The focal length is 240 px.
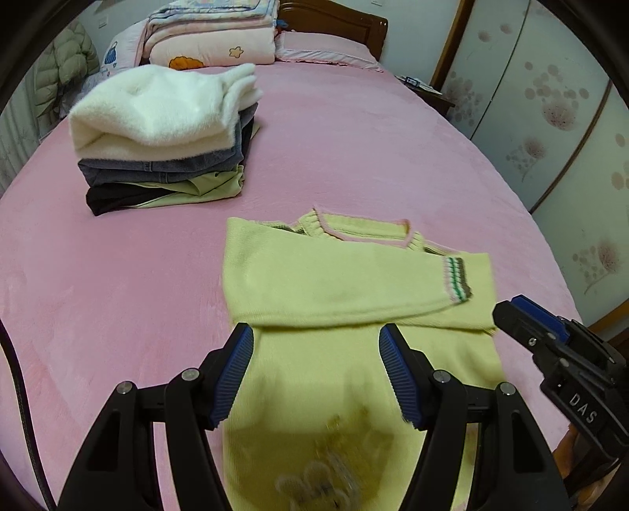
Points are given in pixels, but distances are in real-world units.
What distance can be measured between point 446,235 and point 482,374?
0.697ft

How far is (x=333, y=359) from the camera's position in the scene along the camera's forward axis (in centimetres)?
19.9

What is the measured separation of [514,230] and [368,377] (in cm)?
46.8

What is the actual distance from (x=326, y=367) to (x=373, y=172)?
0.331 m

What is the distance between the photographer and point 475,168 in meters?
0.515

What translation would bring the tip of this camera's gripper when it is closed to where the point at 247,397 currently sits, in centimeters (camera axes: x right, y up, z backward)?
(-5.2, -7.0, -3.6)

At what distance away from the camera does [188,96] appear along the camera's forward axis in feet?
0.751

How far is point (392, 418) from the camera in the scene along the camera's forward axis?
6.64 inches

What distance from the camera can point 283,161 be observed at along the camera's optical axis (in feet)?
1.212

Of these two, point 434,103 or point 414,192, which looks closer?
point 414,192

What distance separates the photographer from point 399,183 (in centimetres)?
38.5

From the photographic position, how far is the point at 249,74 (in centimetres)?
30.2

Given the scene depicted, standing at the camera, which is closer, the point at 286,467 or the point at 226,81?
the point at 286,467

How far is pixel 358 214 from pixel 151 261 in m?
0.273

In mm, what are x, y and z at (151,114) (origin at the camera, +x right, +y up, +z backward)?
(-198, 186, -202)

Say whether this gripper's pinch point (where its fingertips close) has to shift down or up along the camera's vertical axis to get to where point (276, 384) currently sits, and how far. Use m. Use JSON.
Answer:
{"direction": "down", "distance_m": 0.060}

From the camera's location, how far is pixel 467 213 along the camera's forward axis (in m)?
0.376

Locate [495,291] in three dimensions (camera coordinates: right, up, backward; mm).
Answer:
(269, -37, -282)

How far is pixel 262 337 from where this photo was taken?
19.9cm

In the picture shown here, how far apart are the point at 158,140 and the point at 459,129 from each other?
1.894m

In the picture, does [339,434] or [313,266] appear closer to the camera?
[339,434]

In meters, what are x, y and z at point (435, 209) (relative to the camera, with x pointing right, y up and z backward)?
(0.206, 0.097, -0.362)

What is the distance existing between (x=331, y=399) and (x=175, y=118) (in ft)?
1.081

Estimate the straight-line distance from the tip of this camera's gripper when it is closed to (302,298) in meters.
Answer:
0.090

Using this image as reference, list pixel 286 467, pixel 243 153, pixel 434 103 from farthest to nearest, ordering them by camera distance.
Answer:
pixel 434 103
pixel 243 153
pixel 286 467

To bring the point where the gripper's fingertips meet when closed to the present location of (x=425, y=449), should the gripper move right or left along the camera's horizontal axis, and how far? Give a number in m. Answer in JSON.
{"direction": "right", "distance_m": 0.028}

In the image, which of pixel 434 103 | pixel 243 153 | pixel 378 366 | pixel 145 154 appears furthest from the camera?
pixel 434 103
